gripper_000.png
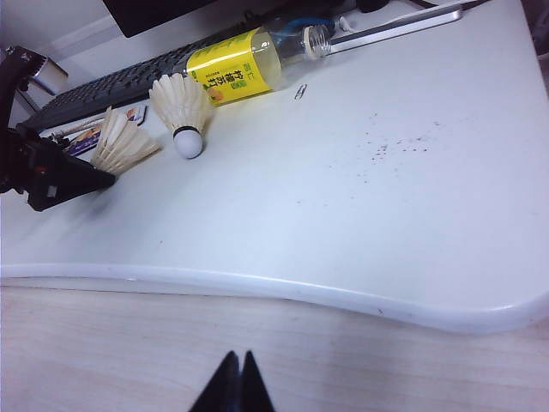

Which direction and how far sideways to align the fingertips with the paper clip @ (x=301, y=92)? right 2.4 cm
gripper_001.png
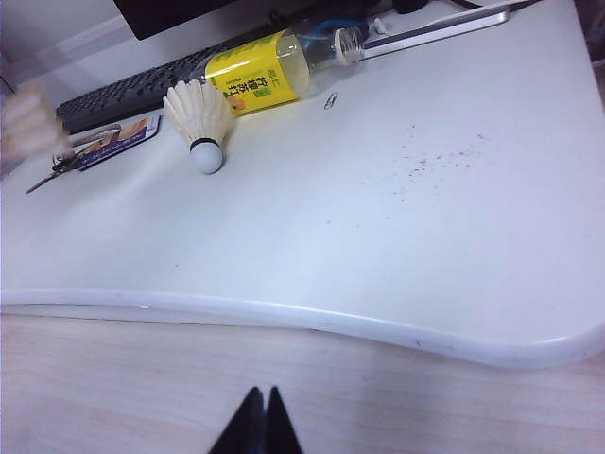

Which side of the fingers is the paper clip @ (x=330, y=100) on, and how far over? right 2.2 cm
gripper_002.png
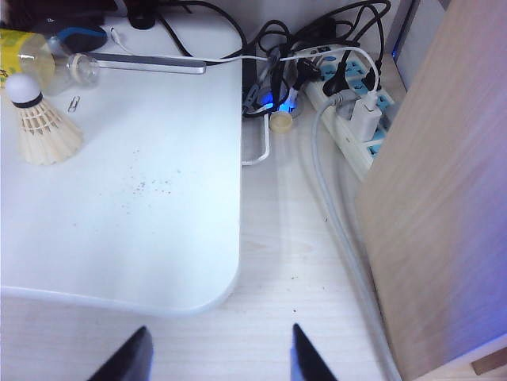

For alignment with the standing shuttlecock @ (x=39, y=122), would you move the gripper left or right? left
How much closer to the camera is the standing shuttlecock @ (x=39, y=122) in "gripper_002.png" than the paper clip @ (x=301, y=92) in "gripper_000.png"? 6.4 cm
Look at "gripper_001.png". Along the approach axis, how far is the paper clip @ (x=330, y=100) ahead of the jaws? 33.2 cm
